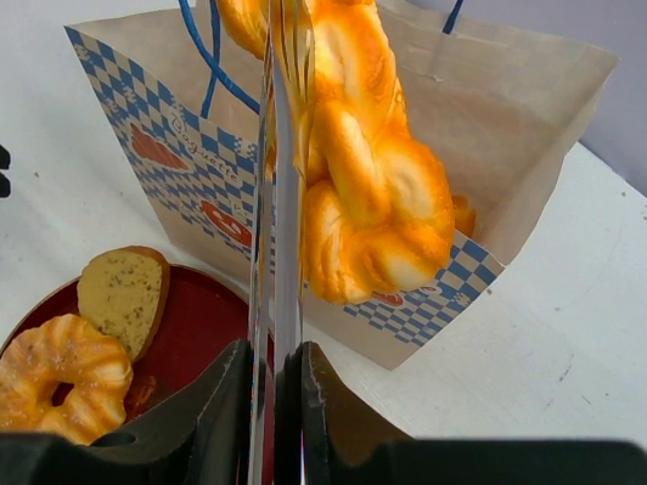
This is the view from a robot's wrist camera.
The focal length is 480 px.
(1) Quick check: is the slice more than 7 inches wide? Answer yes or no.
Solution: No.
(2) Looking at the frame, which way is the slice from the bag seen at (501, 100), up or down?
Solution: Down.
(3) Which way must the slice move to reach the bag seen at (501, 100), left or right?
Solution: Right.
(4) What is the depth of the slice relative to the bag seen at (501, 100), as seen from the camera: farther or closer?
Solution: Farther.
